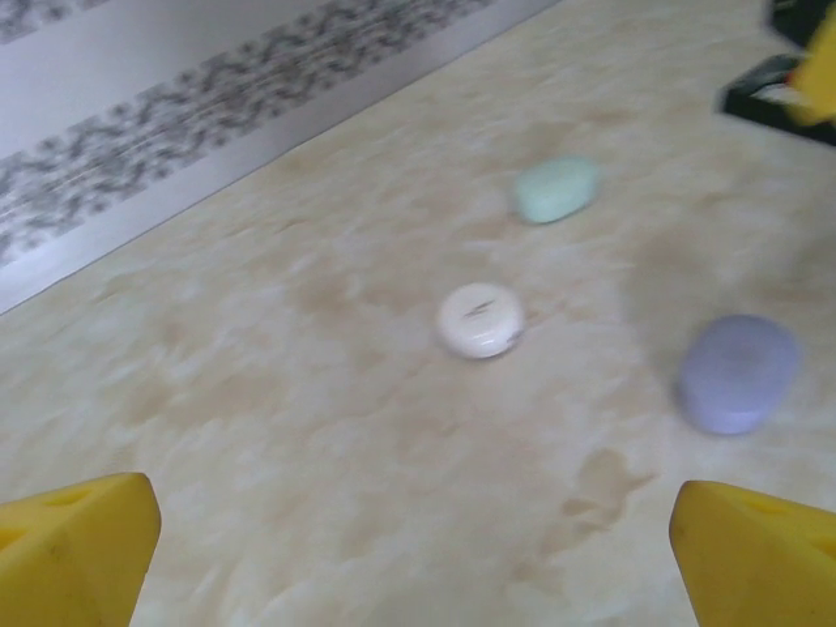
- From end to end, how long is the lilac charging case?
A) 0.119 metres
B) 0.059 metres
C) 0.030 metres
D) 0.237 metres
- B)
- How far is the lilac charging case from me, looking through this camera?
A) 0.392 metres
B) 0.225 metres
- B)
